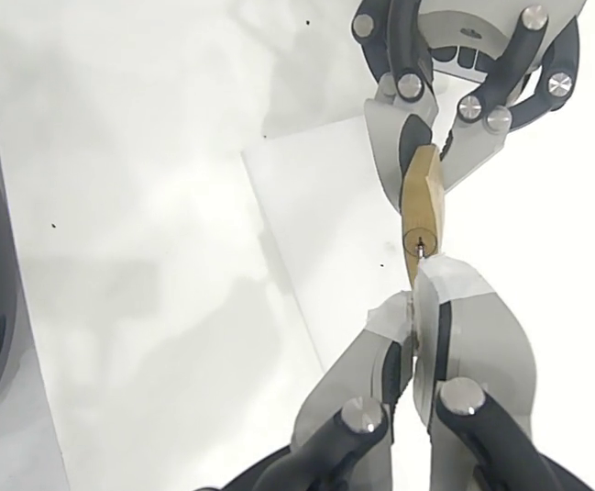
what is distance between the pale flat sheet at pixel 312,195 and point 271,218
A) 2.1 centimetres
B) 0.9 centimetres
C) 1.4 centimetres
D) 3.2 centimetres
D
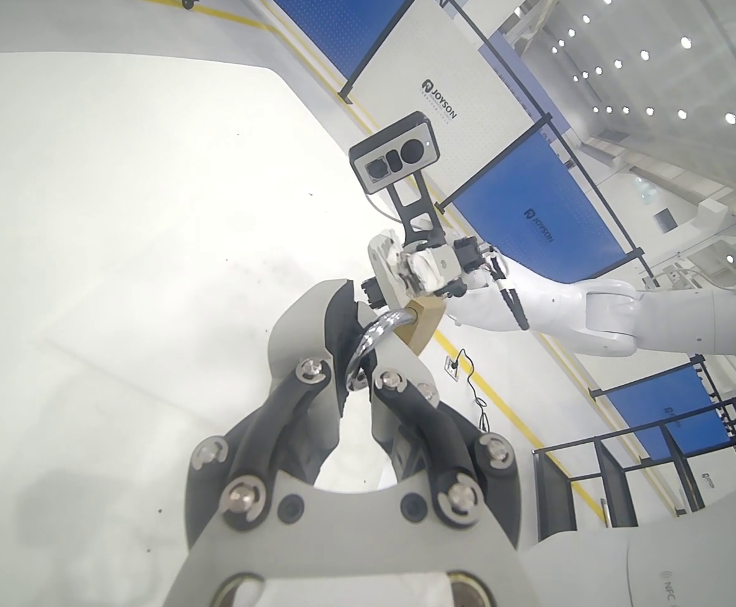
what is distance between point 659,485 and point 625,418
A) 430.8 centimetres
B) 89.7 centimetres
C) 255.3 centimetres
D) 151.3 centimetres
D
